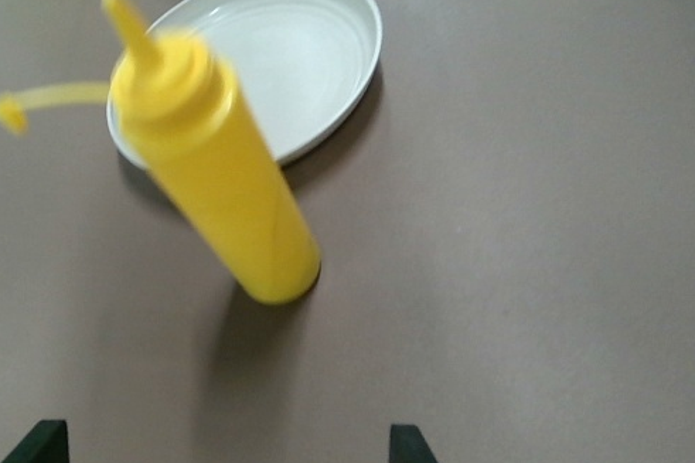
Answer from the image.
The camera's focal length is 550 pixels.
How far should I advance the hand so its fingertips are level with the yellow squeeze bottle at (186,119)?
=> 13 millimeters
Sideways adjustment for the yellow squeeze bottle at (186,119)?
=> left 14 millimeters
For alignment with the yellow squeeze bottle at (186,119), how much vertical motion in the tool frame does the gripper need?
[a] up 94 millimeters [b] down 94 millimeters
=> a
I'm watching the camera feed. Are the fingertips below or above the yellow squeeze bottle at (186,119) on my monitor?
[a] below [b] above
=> a
